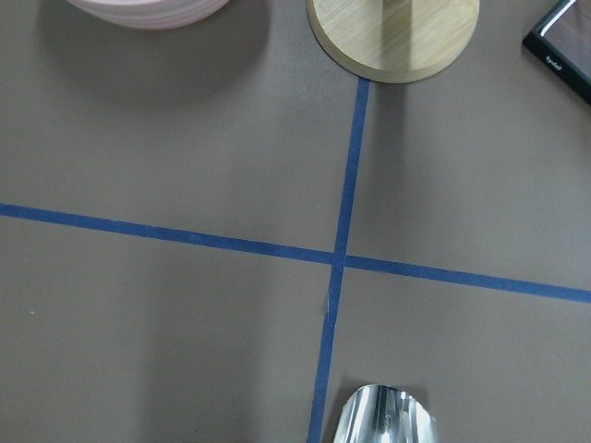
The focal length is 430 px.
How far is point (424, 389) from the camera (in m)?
0.347
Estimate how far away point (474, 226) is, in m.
0.362
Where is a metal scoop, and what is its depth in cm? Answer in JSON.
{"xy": [380, 414], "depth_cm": 33.3}
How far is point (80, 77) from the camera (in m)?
0.372
